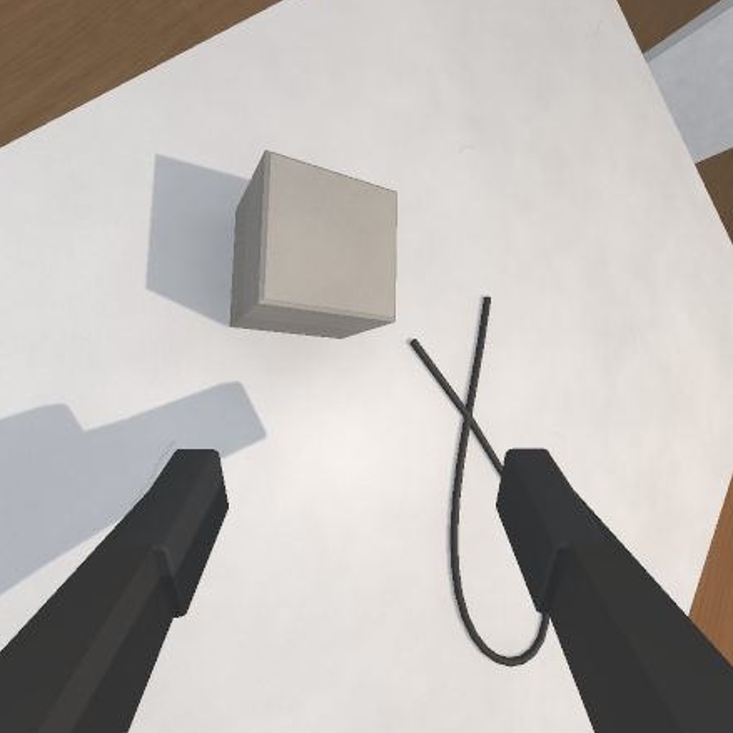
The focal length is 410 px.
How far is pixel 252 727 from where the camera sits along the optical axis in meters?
0.134

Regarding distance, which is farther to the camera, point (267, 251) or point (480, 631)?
point (480, 631)

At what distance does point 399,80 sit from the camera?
18.2cm

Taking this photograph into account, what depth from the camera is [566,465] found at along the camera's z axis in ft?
0.712

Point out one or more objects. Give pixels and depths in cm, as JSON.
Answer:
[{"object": "cube", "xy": [313, 252], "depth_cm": 11.2}]

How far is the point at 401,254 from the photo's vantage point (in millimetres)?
176

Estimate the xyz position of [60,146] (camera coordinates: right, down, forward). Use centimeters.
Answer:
(-8.9, -6.4, 12.1)

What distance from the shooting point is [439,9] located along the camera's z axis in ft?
0.647

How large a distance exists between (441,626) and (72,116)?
223 mm

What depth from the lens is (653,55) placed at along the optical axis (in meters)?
1.673

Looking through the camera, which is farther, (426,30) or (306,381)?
(426,30)

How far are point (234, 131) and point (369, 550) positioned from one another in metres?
0.161

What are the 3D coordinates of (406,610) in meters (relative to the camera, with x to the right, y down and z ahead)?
(0.016, 0.097, 0.164)

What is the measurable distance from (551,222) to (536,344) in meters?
0.070

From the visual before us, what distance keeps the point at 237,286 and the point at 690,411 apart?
311mm

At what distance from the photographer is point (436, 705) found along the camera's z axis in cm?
16.8

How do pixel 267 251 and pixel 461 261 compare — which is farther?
pixel 461 261

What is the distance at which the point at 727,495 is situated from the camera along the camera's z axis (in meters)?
0.301
